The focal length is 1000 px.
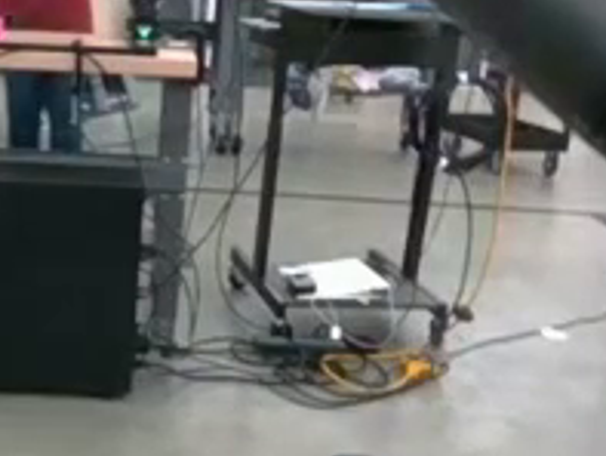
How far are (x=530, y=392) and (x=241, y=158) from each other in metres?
1.843

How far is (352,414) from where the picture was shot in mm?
2624

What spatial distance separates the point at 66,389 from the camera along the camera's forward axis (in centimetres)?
255.4

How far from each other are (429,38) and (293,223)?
132.0cm

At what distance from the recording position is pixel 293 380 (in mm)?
2813

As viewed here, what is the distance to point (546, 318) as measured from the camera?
135.22 inches

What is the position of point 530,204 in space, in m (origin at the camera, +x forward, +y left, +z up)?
(4.640, -0.938, 0.084)

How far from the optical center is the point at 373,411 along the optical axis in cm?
265.5

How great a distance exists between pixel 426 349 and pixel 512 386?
0.283 meters

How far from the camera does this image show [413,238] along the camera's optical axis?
3.420 metres

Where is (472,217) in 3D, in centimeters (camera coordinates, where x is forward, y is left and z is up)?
(431.8, -65.3, 3.2)

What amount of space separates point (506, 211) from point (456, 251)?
65.0cm

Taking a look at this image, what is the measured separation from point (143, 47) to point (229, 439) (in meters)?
1.007

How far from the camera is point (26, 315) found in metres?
2.480

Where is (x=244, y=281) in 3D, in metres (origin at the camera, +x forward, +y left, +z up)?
(3.437, 0.204, -0.182)

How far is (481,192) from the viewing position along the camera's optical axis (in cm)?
463.2

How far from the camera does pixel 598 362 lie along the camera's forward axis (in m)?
3.132
